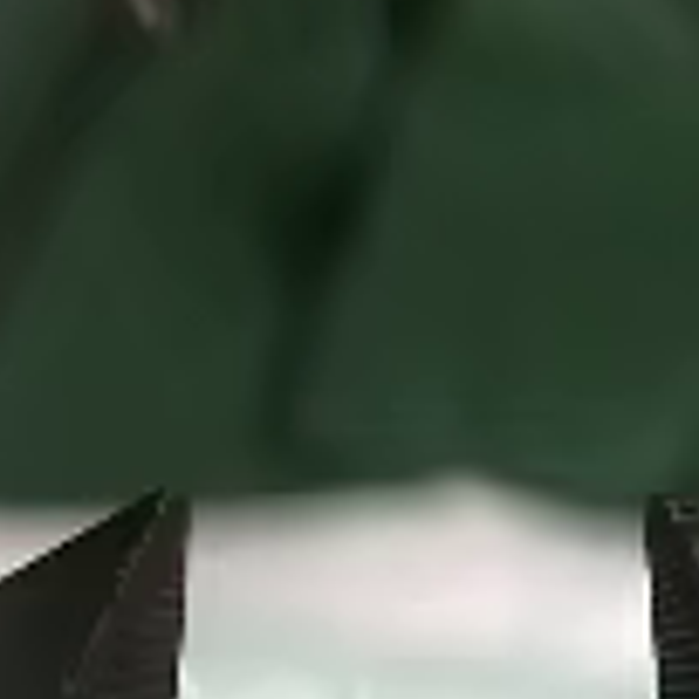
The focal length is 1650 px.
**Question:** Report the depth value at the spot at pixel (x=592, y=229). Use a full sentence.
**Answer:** The z-distance from the camera to the spot at pixel (x=592, y=229) is 33.9 cm.

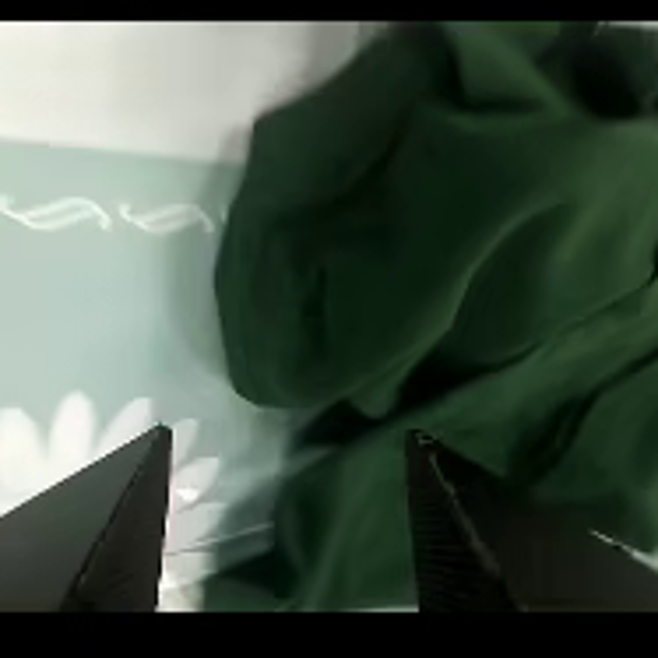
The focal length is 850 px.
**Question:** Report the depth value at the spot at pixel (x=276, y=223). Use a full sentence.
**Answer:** The z-distance from the camera to the spot at pixel (x=276, y=223) is 26.6 cm.

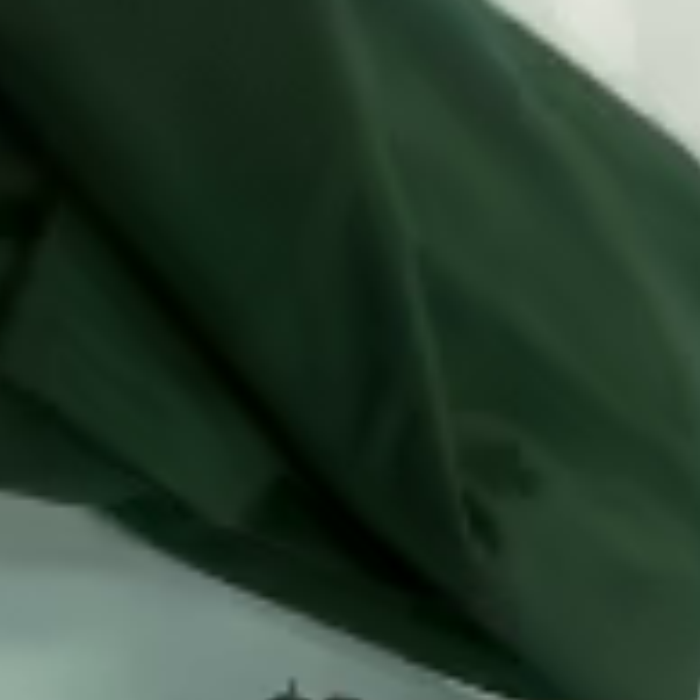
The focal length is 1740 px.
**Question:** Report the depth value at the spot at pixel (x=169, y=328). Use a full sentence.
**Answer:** The z-distance from the camera to the spot at pixel (x=169, y=328) is 36.1 cm.

